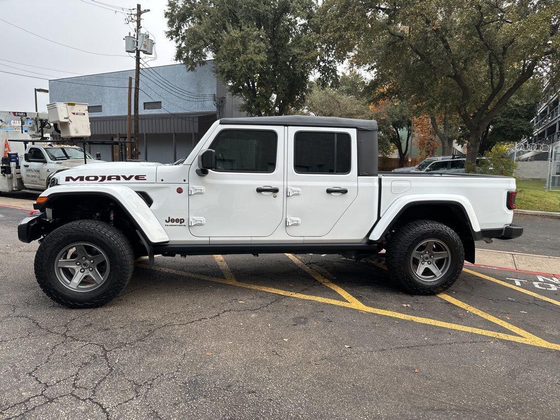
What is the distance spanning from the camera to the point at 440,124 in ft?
102

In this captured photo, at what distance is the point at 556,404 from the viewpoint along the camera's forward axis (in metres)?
2.73

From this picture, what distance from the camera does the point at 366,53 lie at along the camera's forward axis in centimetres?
1467

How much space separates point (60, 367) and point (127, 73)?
32.2 m

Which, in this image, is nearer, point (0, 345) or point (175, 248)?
point (0, 345)

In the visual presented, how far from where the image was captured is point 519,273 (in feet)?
19.5

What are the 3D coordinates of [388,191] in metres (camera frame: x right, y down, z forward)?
(1.24, -0.21, 4.57)

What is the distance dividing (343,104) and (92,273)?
2747 cm

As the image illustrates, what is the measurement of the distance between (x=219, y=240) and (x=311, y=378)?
74.6 inches

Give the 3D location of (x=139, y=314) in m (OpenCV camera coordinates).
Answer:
(-1.43, 1.06, 4.07)

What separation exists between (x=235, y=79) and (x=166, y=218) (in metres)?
17.8

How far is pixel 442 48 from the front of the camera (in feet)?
45.0

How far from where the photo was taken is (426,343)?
11.7 ft

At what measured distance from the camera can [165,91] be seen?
95.7ft

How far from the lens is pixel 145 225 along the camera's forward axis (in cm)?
411

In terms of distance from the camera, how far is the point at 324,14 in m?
14.6

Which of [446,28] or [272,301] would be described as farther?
[446,28]

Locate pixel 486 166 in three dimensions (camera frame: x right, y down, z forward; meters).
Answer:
(7.42, -1.56, 14.43)

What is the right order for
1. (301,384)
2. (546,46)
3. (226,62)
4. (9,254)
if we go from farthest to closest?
(226,62), (546,46), (9,254), (301,384)

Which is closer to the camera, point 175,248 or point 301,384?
point 301,384

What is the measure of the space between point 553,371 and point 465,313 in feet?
3.83

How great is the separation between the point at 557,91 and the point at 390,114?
52.5ft

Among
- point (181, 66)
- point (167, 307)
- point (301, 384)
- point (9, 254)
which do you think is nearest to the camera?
point (301, 384)
